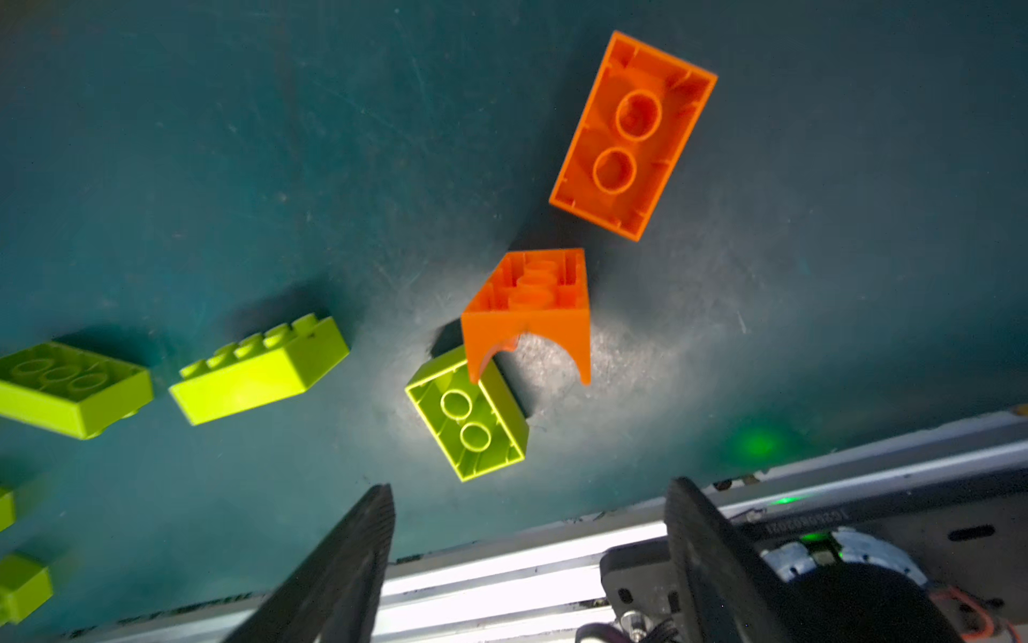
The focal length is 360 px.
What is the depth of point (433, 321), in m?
0.163
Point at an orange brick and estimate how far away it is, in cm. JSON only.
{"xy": [651, 92], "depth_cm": 10.6}
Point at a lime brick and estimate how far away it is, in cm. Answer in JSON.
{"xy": [473, 416], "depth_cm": 15.2}
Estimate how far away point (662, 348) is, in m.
0.152
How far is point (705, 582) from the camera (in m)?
0.078
